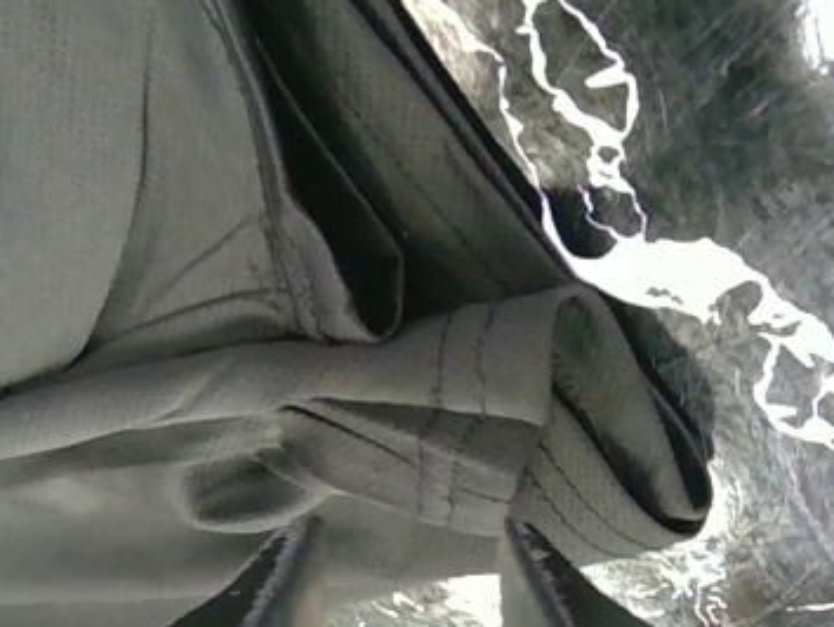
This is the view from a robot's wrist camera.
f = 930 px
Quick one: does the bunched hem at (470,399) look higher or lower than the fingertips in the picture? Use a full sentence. In the picture, the bunched hem at (470,399) appears higher than the fingertips.
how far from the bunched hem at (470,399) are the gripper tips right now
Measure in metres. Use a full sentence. The separation between the fingertips and the bunched hem at (470,399) measures 0.025 meters.
